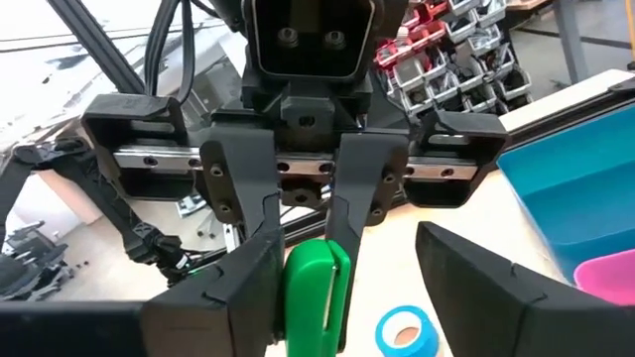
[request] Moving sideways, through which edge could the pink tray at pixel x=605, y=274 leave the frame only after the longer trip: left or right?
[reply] left
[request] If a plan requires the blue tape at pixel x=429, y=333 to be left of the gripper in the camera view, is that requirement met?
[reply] no
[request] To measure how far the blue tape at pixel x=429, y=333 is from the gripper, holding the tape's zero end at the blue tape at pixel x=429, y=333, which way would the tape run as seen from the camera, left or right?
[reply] left
